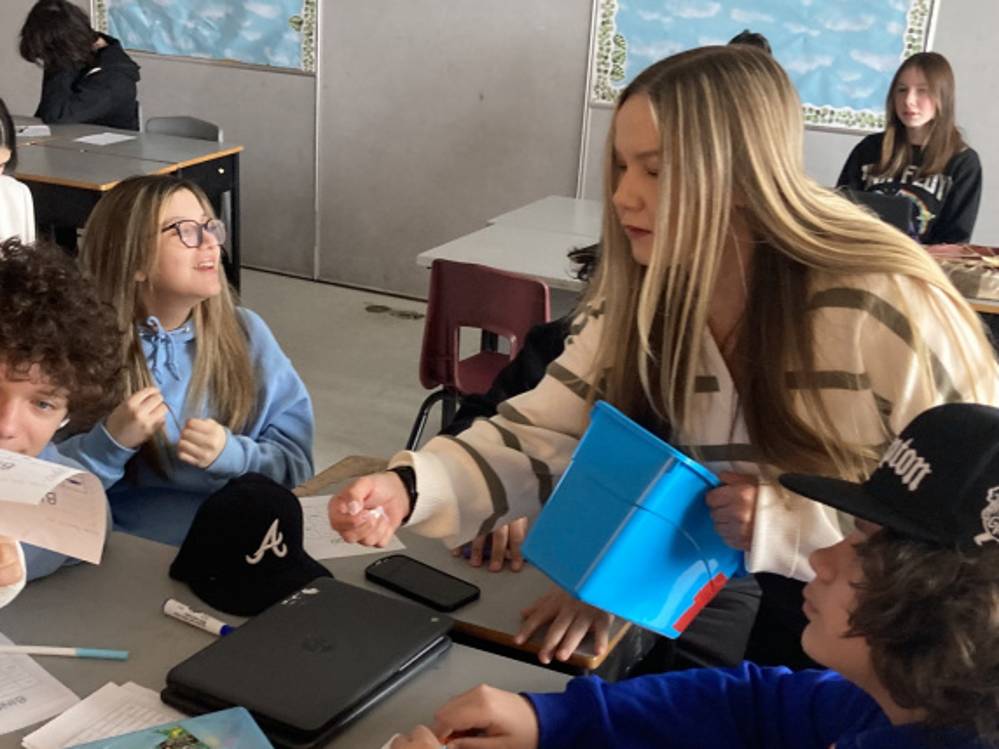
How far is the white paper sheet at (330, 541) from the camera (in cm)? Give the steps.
Edges: (305, 550), (402, 542)
Actual size across the view ≈ 16.1 cm
Size in pixels = √((402 − 305)² + (550 − 542)²) = 97 px
Focal length ≈ 1260 px
Depth = focal length × actual size / size in pixels = 1260 × 16.1 / 97 = 209.1 cm
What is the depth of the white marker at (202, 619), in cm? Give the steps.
Edges: (163, 603), (230, 633)
Actual size across the view ≈ 10.3 cm
Size in pixels = √((230 − 163)² + (633 − 603)²) = 73 px
Depth = focal length × actual size / size in pixels = 1260 × 10.3 / 73 = 177.8 cm
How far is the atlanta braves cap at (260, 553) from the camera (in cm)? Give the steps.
Edges: (169, 576), (302, 507)
Actual size across the view ≈ 22.0 cm
Size in pixels = √((302 − 169)² + (576 − 507)²) = 150 px
Depth = focal length × actual size / size in pixels = 1260 × 22.0 / 150 = 184.8 cm
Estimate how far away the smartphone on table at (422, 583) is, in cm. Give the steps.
Edges: (372, 561), (471, 603)
Actual size across the view ≈ 16.5 cm
Size in pixels = √((471 − 372)² + (603 − 561)²) = 108 px
Depth = focal length × actual size / size in pixels = 1260 × 16.5 / 108 = 192.5 cm
